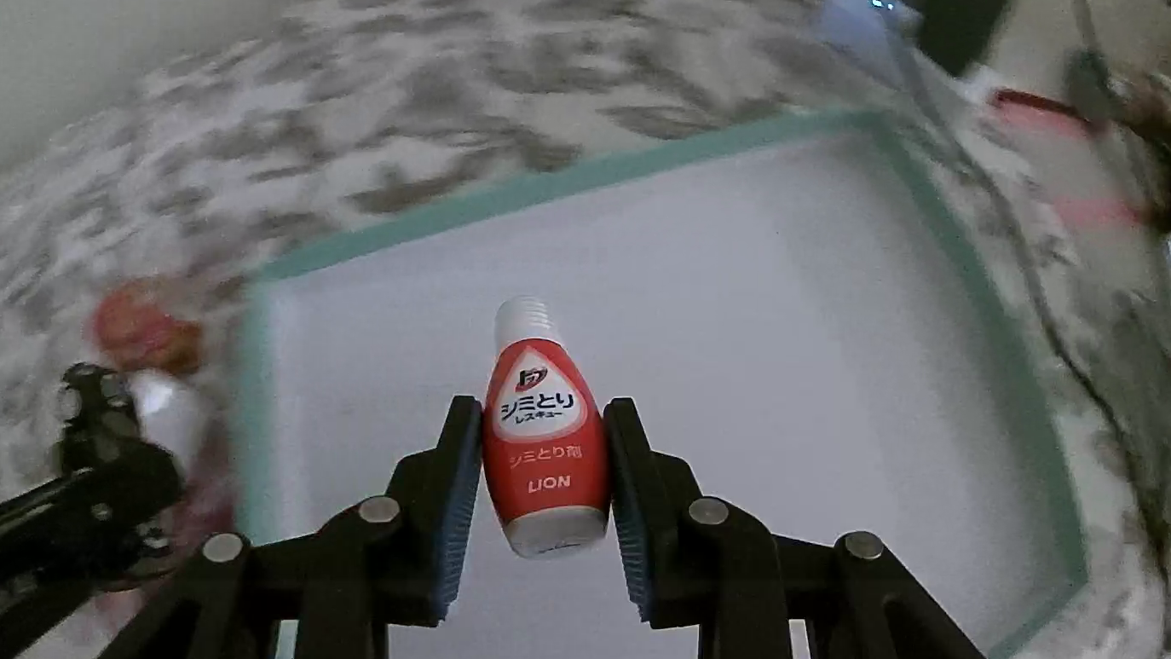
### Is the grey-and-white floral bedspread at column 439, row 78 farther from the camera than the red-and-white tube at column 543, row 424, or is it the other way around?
That's the grey-and-white floral bedspread.

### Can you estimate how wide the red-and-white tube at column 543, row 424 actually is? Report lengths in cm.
Close to 2.5 cm.

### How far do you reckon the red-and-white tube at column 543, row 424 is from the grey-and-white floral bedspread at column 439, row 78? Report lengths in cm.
It comes to 24.5 cm.

